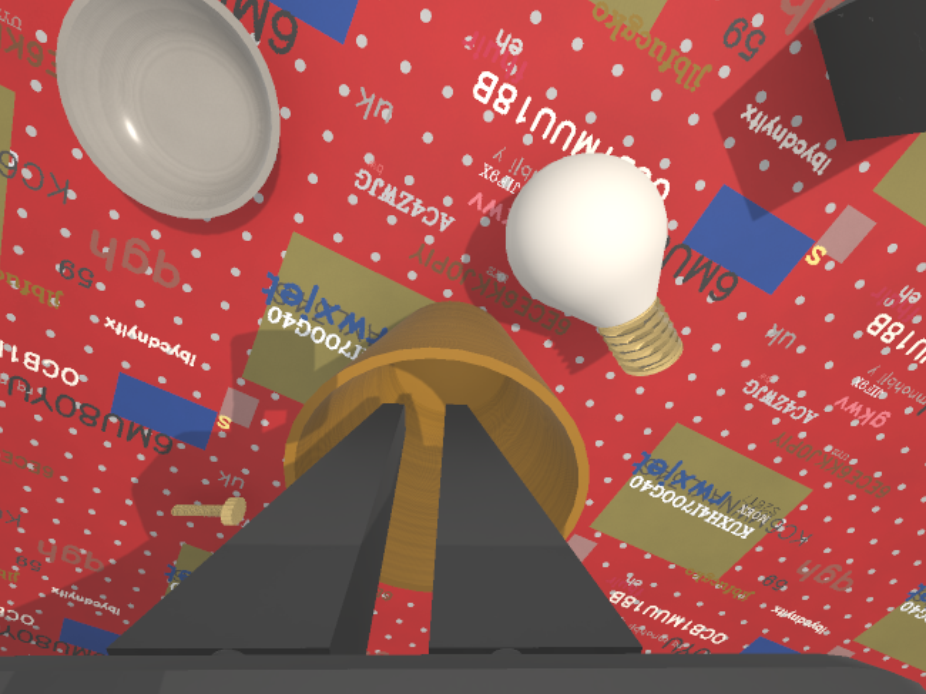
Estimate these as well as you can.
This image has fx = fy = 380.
For the hand to aim right at the bowl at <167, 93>, up or down according to its camera?
A. up B. down
Answer: A. up
For the hand to aim right at the bolt, up or down according to its camera?
A. down B. up
Answer: A. down
For the hand to aim right at the bulb, up or down according to its camera?
A. up B. down
Answer: A. up
For the hand to aim right at the point at <869, 42>, up or down according to its camera?
A. down B. up
Answer: B. up
gap between jaw tips and the cup?
A. 0.041 m B. 0.063 m C. 0.017 m D. 0.027 m
Answer: B. 0.063 m
In the direction the gripper is pointing, how far off is the bowl?
A. 0.060 m B. 0.029 m
Answer: A. 0.060 m
How far must the arm move sideways so the gripper is aligned with the bowl?
A. 0.101 m right B. 0.101 m left
Answer: B. 0.101 m left
Must the end effector translate rightward to align with the bulb?
A. No B. Yes
Answer: B. Yes
